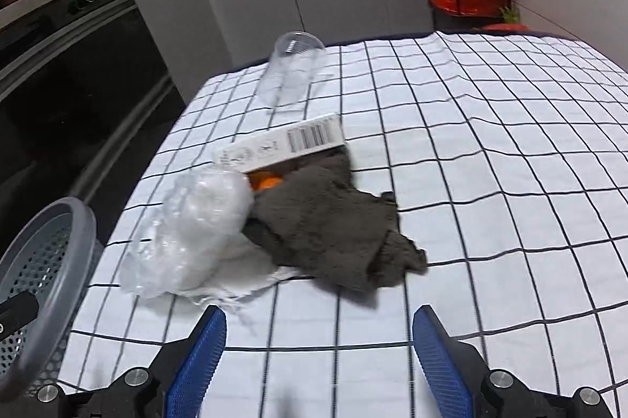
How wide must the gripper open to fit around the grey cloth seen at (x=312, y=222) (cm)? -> 8.7 centimetres
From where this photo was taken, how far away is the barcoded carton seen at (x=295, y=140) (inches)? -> 9.0 inches
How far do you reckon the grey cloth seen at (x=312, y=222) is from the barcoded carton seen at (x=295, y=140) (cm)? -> 6.9 centimetres
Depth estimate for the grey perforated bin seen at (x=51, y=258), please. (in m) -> 0.372 metres
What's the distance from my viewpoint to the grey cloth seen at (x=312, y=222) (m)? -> 0.198 metres
